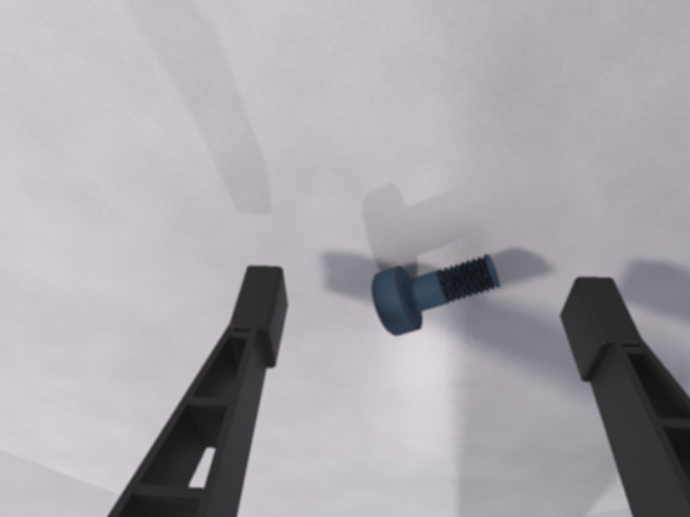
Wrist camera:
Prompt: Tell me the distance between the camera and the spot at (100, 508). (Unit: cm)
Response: 29.7

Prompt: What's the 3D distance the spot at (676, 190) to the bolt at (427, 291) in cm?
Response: 6.8

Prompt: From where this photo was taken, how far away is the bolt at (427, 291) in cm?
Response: 13.2

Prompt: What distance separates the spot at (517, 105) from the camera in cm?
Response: 10.7

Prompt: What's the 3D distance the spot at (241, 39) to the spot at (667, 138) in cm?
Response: 9.9

